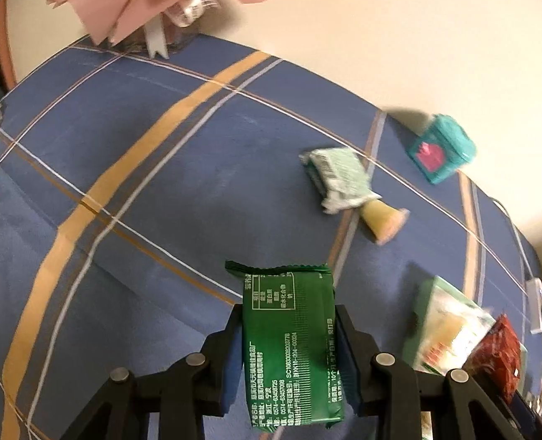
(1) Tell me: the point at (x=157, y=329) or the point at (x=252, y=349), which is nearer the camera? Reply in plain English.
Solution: Should be the point at (x=252, y=349).
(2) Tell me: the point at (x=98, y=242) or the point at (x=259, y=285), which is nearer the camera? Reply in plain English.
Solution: Should be the point at (x=259, y=285).
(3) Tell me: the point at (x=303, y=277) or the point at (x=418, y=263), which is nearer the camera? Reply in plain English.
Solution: Should be the point at (x=303, y=277).
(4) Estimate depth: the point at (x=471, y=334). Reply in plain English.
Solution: Close to 16.9 cm.
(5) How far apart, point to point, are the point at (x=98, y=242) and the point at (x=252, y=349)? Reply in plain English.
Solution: About 17.2 cm.
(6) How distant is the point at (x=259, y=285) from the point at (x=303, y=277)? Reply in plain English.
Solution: Just about 1.9 cm.
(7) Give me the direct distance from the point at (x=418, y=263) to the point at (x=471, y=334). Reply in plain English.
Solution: Close to 10.6 cm.
